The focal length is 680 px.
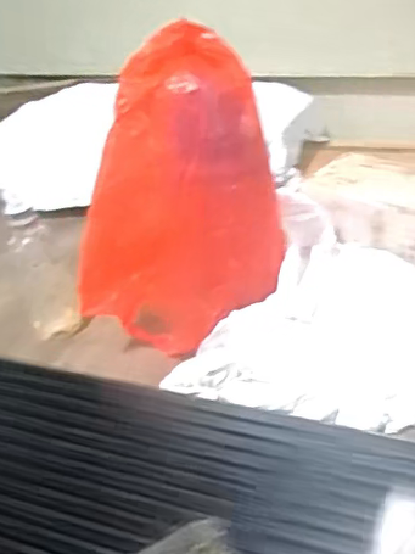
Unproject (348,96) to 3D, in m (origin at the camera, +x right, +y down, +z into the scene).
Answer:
(0.247, -0.314, 1.167)

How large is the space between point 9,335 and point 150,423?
31.3 centimetres

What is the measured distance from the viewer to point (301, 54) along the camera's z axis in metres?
1.184

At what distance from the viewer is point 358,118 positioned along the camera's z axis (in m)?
1.184

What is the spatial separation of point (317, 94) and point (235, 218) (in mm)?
602

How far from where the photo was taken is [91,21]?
1894 millimetres

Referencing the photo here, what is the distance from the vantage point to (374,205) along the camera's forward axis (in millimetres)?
793

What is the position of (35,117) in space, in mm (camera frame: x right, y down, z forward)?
(-301, -282, 1244)

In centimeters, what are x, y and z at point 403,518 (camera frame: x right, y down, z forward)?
(11.7, 14.4, 39.0)

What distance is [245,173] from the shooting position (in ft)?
2.088

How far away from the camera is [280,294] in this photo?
27.26 inches

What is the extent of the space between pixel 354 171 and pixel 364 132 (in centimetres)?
38.3

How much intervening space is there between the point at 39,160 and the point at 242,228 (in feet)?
2.086

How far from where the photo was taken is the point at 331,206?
82.3cm

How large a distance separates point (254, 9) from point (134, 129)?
0.694 m

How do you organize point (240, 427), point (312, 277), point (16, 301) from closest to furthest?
point (240, 427) < point (312, 277) < point (16, 301)

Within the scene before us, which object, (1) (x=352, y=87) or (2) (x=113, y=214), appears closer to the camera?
(2) (x=113, y=214)

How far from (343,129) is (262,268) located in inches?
24.00

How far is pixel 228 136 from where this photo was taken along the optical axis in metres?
0.614

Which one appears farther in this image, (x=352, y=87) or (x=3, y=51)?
(x=3, y=51)

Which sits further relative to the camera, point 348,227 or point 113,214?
point 348,227

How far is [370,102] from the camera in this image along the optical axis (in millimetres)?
1167

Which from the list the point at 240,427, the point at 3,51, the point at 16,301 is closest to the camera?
the point at 240,427
